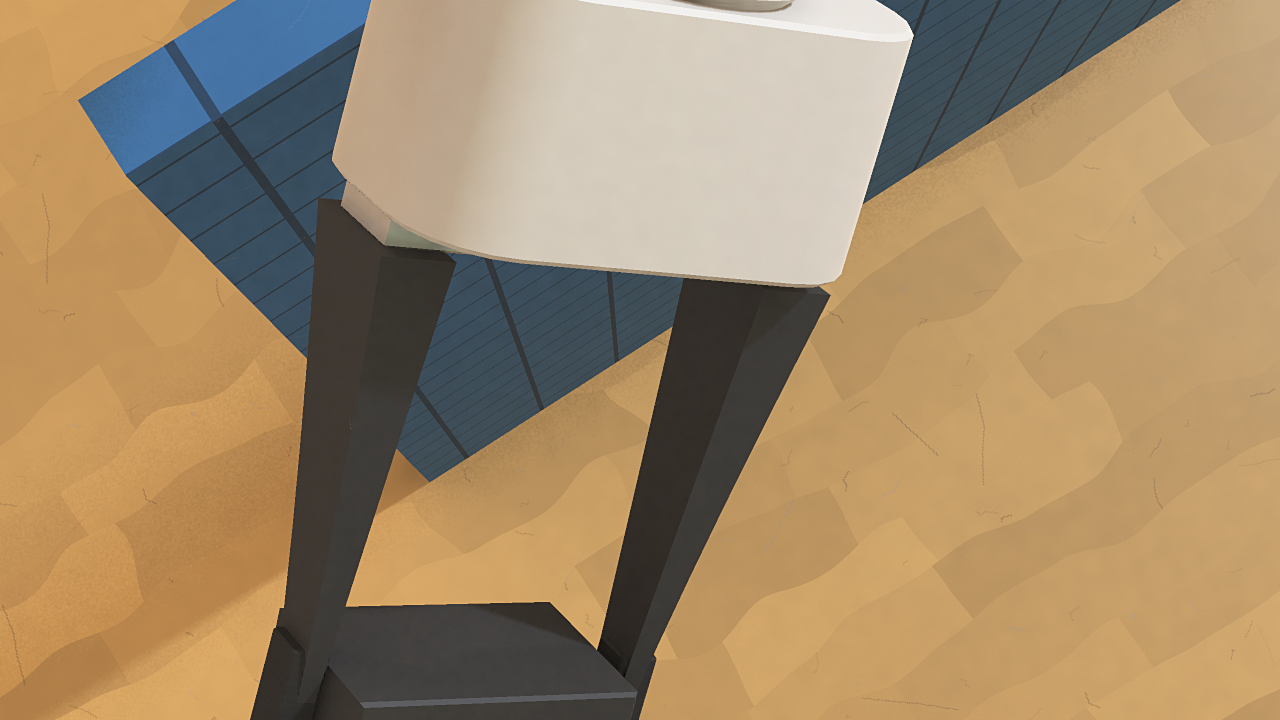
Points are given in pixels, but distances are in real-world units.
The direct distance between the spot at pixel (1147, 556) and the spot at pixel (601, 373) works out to 29.9 centimetres.
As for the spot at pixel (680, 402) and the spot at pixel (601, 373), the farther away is the spot at pixel (601, 373).
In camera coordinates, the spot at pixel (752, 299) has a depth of 68.5 centimetres.
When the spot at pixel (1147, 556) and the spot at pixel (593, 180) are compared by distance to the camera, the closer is the spot at pixel (593, 180).
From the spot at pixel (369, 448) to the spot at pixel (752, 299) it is 8.3 centimetres.
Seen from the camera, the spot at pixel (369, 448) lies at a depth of 65.7 centimetres.
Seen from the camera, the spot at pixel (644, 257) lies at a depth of 64.6 centimetres.
